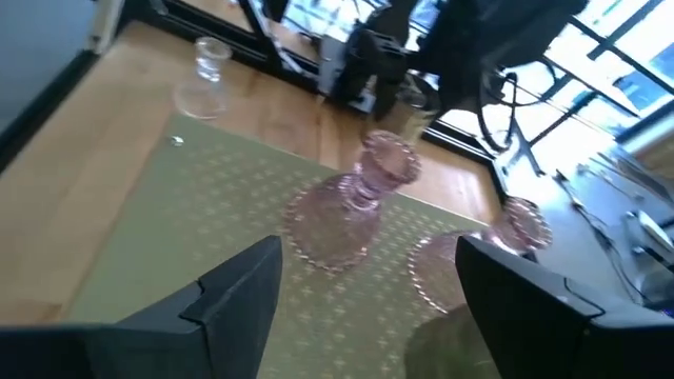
Query: Is the point at column 358, row 257 at less than 600 millimeters from the camera? Answer yes or no.
Result: Yes.
Query: Verify: the point at column 145, row 148 has smaller depth from the camera than the point at column 657, row 240. Answer yes or no.
Result: Yes.
Query: At what distance from the camera does the point at column 641, row 264 appear, in millimeters?
Result: Approximately 2896 millimeters.
Query: Is the point at column 398, row 156 less than 350 millimeters out from the lens? Answer yes or no.
Result: Yes.
Query: How far would I have to move to get from the point at column 599, row 37 to the point at column 145, row 148 in a straight line, in millimeters?
Result: Approximately 4812 millimeters.
Query: If I'm looking through this camera, how far away is the point at column 599, row 37, in millimeters?
Result: Approximately 3737 millimeters.
